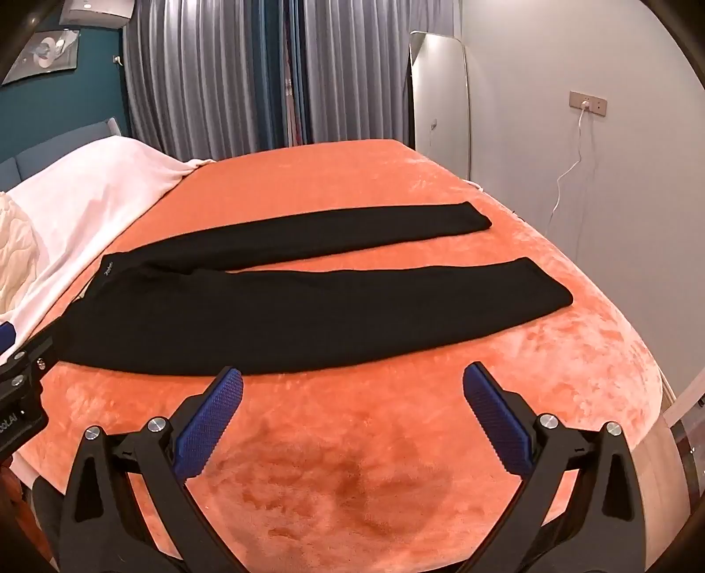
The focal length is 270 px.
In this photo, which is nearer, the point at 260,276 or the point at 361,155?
the point at 260,276

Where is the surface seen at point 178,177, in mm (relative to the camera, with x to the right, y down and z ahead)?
(-864, -545, 1090)

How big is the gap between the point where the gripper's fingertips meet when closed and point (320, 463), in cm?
11.7

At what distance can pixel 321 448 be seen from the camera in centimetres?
18.9

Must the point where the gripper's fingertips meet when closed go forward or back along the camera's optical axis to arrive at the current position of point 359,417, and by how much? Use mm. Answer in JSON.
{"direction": "forward", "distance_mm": 82}

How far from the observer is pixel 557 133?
0.893m

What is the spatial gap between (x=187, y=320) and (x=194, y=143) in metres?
2.038

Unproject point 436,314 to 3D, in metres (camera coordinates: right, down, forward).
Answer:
(0.098, 0.034, 0.293)

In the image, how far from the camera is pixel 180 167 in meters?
1.131

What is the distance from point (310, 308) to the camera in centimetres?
31.6

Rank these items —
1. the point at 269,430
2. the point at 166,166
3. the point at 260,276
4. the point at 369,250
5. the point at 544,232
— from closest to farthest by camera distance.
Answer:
the point at 269,430, the point at 260,276, the point at 369,250, the point at 166,166, the point at 544,232

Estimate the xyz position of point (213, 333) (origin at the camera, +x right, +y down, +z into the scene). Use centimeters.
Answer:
(-16.2, 5.7, 29.0)

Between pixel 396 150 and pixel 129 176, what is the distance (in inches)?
45.79

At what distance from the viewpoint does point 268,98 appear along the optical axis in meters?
1.542

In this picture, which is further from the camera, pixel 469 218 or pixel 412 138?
pixel 412 138

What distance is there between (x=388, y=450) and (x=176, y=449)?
0.567 ft

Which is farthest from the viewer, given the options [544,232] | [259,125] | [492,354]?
[259,125]

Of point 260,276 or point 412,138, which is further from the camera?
point 412,138

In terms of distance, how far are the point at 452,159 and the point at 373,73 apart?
106.6cm

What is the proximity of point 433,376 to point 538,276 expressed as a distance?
234 millimetres

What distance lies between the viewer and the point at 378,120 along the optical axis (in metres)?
1.727

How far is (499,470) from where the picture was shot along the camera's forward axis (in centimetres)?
15.2

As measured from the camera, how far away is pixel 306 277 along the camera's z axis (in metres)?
0.364

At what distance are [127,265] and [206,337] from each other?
373mm

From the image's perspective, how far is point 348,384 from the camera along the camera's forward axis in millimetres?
241

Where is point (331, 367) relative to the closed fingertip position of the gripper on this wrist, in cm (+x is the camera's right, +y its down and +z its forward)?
(-1.9, 4.4, 12.8)

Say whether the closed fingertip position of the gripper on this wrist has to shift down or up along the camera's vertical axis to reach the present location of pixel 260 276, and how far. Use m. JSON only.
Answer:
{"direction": "up", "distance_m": 0.049}
